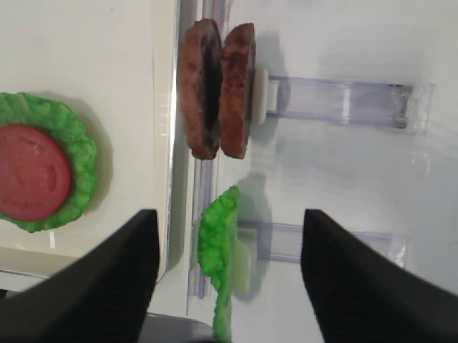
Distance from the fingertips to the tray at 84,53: 24.5 centimeters.
